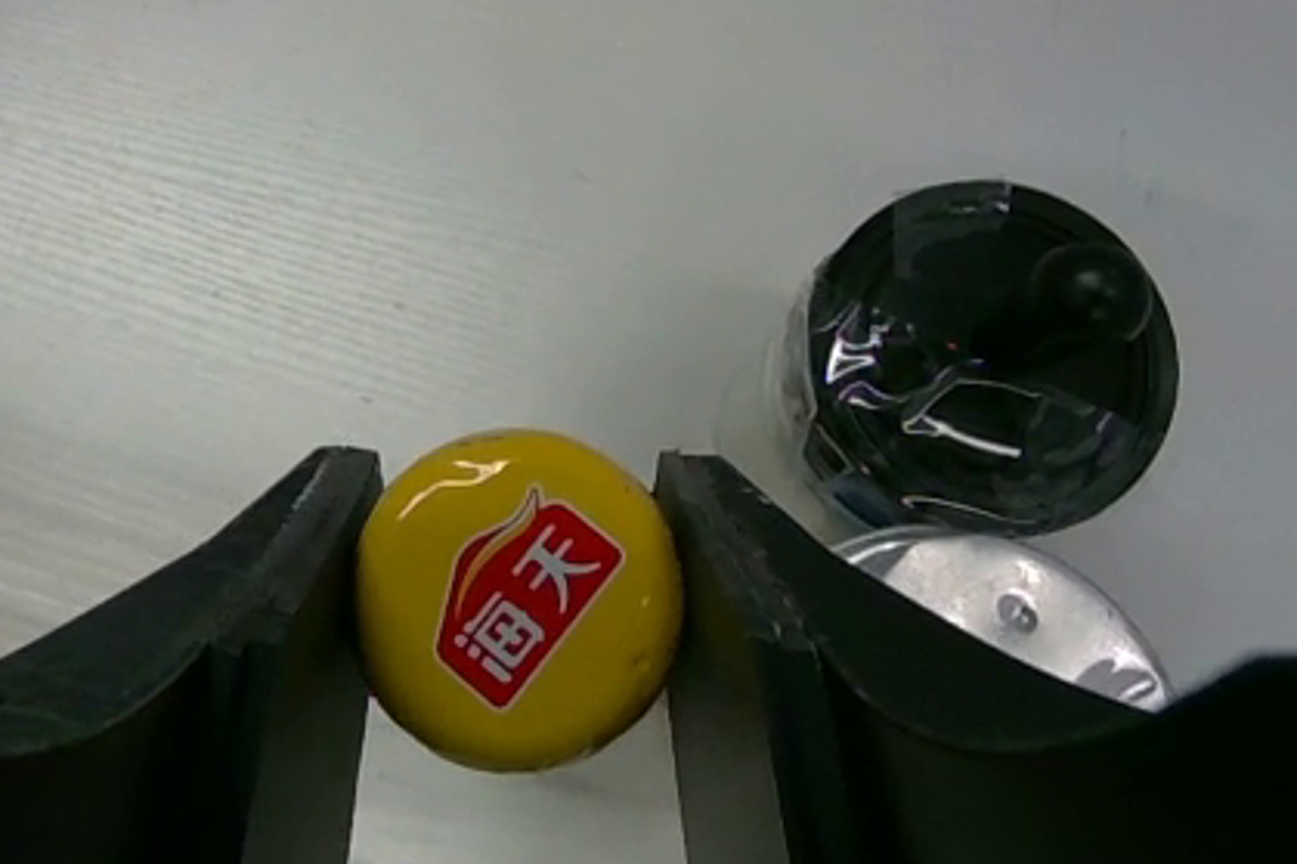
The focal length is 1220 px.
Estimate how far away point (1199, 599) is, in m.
0.294
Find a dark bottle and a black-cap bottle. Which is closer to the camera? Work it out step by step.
Dark bottle: pixel (518, 602), depth: about 11.4 cm
Black-cap bottle: pixel (989, 354), depth: about 19.5 cm
Compare the depths: 11.4 < 19.5
Closer to the camera: dark bottle
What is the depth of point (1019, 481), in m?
0.195
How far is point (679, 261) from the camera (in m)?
0.318
